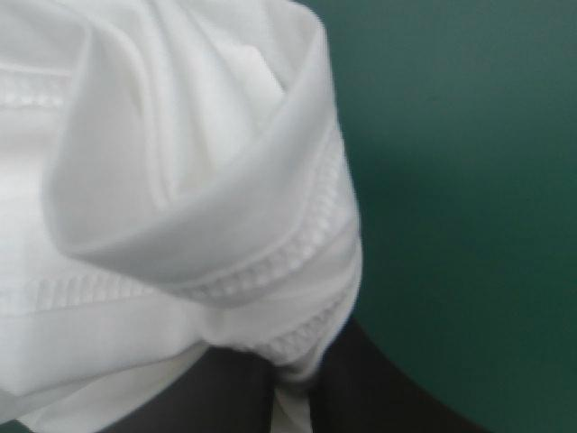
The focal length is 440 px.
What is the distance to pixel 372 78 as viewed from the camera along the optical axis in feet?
0.46

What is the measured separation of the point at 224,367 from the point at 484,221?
0.372 feet

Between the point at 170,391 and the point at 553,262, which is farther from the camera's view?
the point at 553,262

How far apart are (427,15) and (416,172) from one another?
49 millimetres

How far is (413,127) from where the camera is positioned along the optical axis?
0.14m

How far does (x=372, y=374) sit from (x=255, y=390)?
20 millimetres

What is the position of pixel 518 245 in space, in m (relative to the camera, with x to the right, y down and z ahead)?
(0.082, 0.018, 0.159)

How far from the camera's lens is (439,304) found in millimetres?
167

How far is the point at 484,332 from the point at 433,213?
5.5 cm

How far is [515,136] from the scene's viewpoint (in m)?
0.15

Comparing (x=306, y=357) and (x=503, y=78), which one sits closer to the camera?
(x=306, y=357)

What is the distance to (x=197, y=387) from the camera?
7.1cm

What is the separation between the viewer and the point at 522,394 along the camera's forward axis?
0.594 feet

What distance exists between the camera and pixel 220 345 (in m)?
0.09

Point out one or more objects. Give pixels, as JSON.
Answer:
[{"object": "T-shirt", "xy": [180, 180]}]

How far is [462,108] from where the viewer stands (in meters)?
0.14

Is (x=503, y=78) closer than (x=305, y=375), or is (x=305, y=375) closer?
(x=305, y=375)

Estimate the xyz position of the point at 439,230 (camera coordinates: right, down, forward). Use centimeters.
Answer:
(5.3, 1.2, 15.7)
